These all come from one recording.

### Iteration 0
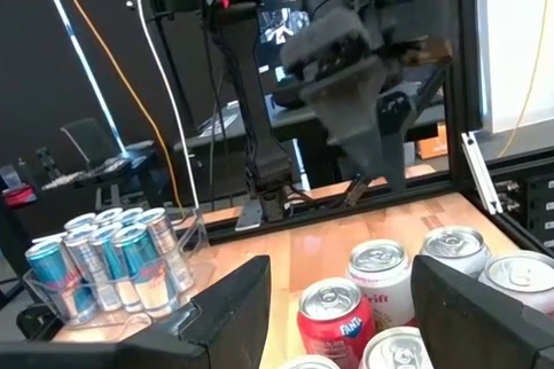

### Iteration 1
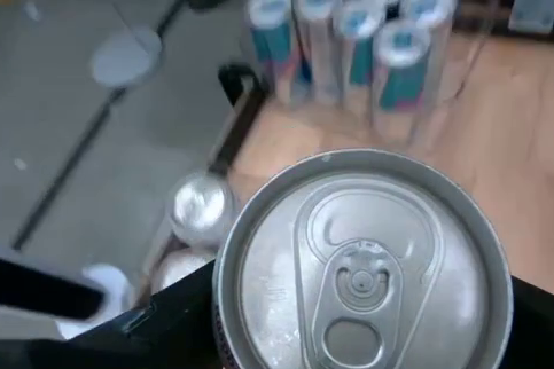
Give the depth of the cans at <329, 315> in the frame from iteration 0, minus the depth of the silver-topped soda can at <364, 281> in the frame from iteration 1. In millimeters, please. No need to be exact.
223
